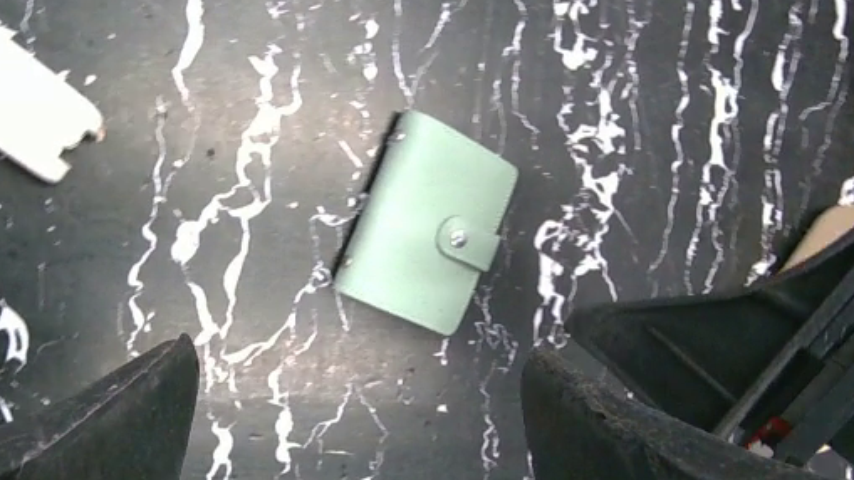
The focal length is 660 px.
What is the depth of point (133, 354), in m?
0.321
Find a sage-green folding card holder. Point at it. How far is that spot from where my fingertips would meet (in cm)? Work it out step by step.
Where the fingertips would meet: pixel (355, 356), depth: about 14.9 cm
Sage-green folding card holder: pixel (421, 244), depth: about 35.8 cm
Ahead = object depth - fingertip depth = 35.8 - 14.9 = 20.9 cm
Right of the fingertips: about 3.3 cm
Down from the fingertips: about -3.5 cm
Distance = sqrt(ahead^2 + right^2 + down^2) = sqrt(20.9^2 + 3.3^2 + (-3.5)^2) = 21.4 cm
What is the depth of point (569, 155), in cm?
40.4
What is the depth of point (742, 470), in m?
0.077
